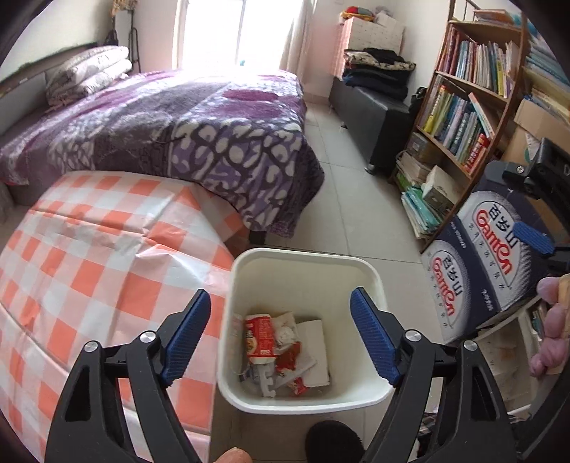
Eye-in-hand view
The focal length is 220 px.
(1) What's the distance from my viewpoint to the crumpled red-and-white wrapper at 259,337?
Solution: approximately 39.2 cm
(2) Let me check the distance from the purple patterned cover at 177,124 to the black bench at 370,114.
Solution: approximately 102.1 cm
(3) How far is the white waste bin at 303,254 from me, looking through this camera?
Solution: approximately 33.1 cm
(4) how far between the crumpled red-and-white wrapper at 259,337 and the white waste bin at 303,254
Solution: approximately 19.4 cm
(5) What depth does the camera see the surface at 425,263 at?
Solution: approximately 70.6 cm
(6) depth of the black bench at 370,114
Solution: approximately 99.8 cm
